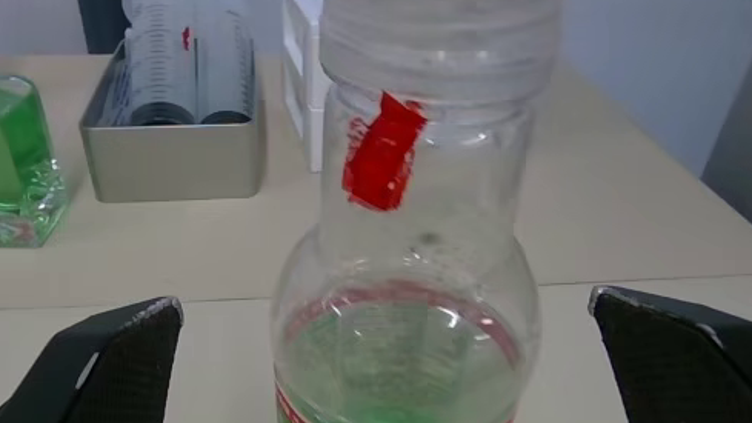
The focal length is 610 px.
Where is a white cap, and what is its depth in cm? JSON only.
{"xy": [432, 14], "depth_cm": 8.0}
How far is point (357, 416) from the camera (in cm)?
13.1
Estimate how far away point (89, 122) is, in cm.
38.5
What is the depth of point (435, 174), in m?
0.100
